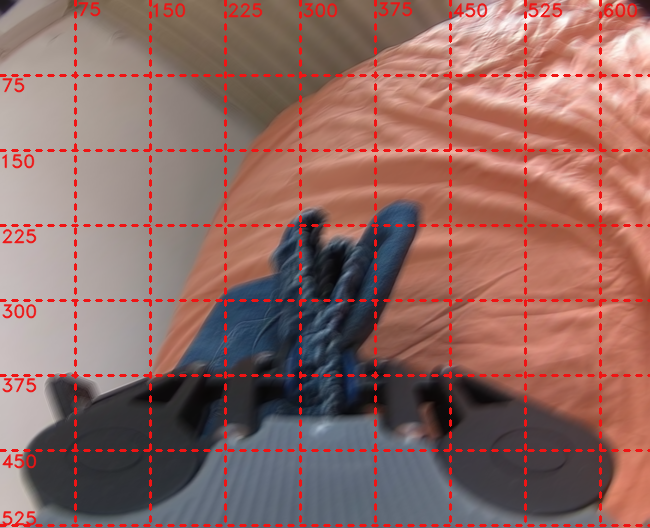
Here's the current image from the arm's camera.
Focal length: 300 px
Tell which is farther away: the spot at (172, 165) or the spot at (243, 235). That would be the spot at (172, 165).
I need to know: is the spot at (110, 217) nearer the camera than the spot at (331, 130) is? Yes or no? No
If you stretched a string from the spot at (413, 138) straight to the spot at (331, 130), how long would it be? Roughly 12.2 in.
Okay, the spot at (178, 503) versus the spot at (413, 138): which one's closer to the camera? The spot at (178, 503) is closest.
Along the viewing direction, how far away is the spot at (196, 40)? Somewhere near 53.3 in.
